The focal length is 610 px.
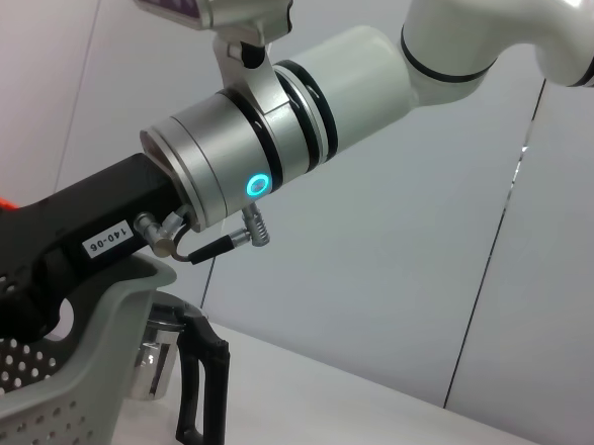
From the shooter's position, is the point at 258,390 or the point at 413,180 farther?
the point at 413,180

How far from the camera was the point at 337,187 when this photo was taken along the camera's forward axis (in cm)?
89.0

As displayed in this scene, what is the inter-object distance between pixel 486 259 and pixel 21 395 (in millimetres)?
724

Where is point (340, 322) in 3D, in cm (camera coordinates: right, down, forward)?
(6.3, 14.5, 89.7)

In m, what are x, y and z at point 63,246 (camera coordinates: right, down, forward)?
(-0.105, 0.011, 0.279)

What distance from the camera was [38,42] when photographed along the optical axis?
28.28 inches

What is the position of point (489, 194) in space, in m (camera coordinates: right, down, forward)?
(0.262, -0.038, 0.845)

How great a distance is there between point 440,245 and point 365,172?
147 mm

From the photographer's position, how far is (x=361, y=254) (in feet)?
2.91

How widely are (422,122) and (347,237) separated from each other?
0.630 ft

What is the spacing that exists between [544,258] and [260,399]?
428 millimetres

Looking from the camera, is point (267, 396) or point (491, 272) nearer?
point (267, 396)

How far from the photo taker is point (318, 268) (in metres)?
0.90

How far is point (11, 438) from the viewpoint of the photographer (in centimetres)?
22.7

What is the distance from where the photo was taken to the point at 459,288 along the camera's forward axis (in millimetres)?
858

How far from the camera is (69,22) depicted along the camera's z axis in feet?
2.34

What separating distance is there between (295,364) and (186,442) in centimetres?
34.5

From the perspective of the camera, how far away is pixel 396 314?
2.881 ft

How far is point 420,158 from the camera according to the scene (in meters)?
0.86

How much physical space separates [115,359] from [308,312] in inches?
25.14

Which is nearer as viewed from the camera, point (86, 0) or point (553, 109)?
point (86, 0)
